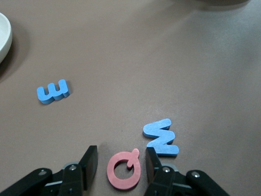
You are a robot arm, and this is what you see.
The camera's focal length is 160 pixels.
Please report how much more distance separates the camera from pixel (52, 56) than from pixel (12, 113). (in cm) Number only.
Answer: 5.1
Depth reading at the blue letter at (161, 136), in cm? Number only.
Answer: 16.1
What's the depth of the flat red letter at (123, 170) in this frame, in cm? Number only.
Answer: 15.1
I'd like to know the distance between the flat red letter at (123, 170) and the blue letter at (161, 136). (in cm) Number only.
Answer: 4.9
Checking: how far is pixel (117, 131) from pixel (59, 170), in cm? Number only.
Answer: 6.7
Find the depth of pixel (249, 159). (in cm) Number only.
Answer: 15.4
